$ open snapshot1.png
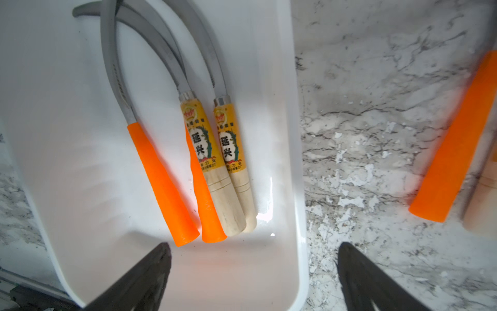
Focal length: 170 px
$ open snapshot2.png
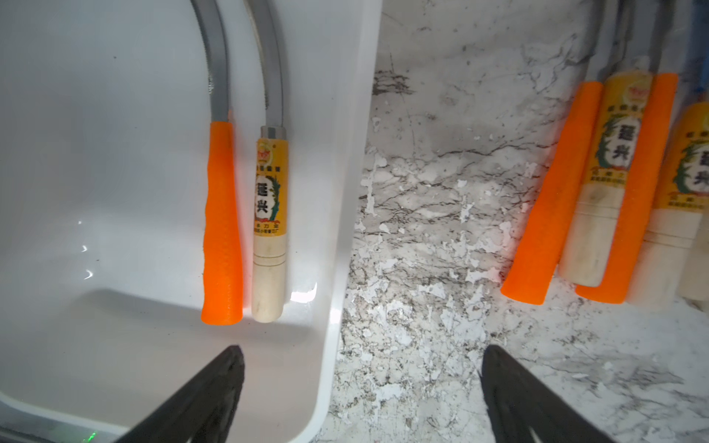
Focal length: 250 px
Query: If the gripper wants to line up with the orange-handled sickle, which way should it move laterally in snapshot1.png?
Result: right
